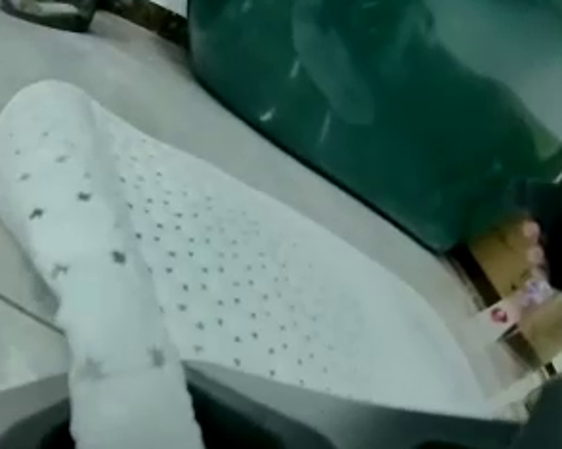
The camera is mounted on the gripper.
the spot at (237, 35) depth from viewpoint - 0.417 m
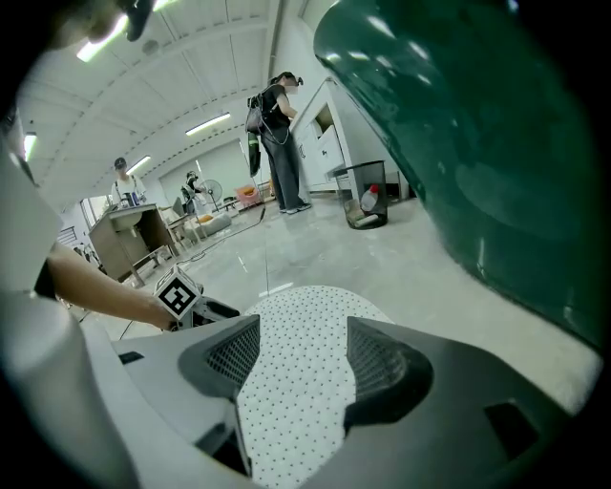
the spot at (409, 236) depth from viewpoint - 0.440 m
